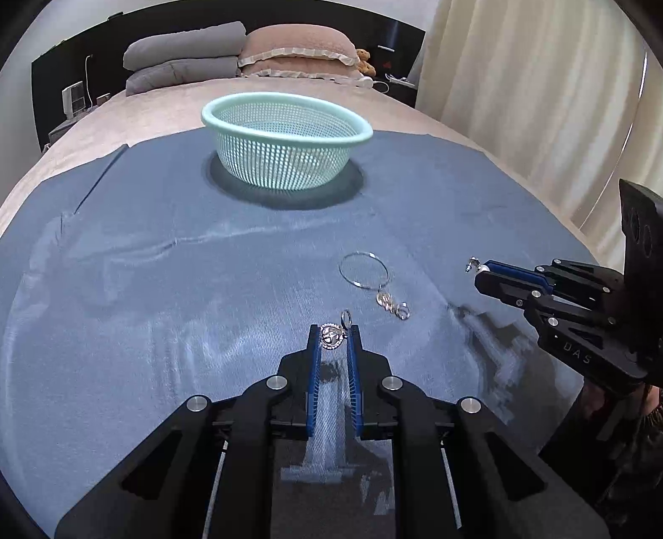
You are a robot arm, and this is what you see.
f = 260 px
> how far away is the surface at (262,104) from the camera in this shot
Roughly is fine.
About 32 centimetres
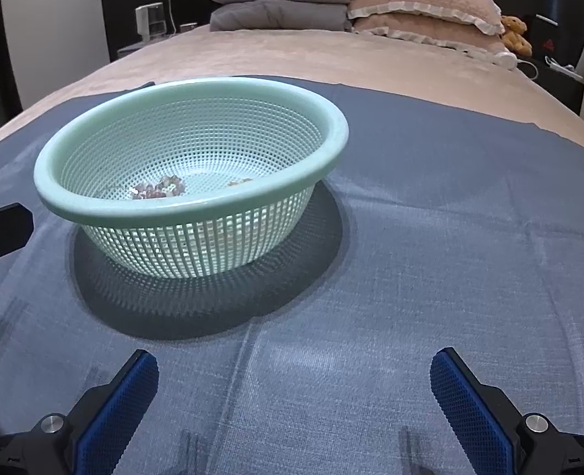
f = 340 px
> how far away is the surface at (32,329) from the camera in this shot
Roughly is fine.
About 17 centimetres
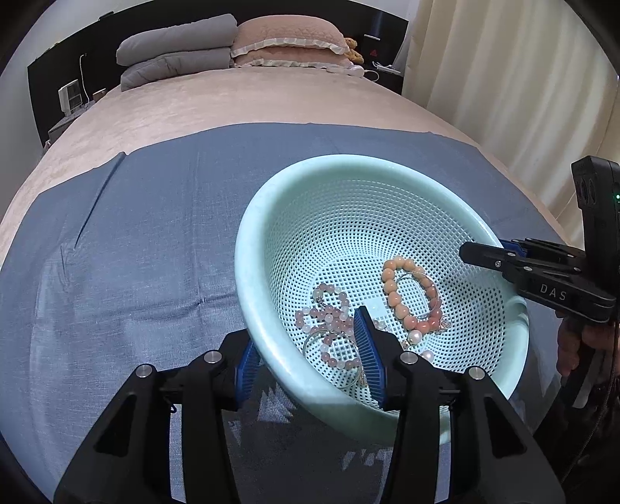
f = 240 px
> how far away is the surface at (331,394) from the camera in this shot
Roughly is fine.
About 8 centimetres
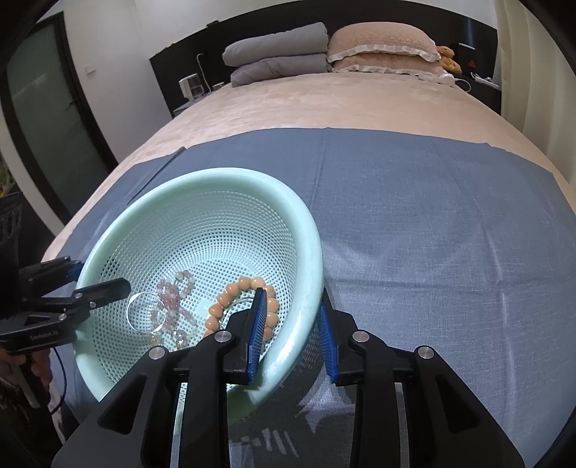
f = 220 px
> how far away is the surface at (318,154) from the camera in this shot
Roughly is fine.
About 31 centimetres
